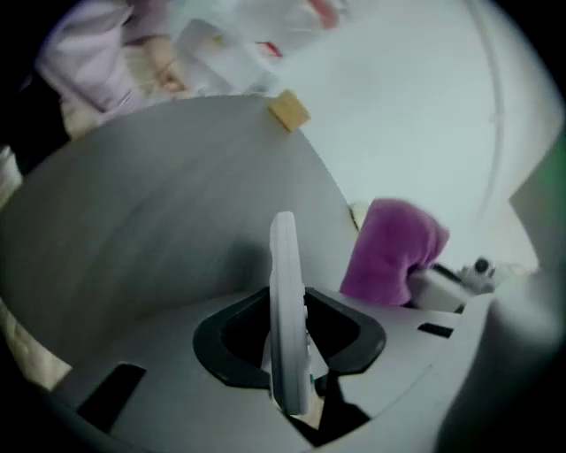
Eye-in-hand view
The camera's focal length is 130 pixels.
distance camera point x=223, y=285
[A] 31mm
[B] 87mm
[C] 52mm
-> B
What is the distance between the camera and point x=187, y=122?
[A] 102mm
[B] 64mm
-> A
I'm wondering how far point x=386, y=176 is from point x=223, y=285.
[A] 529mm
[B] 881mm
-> B
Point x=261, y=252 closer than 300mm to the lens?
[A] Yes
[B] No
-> A
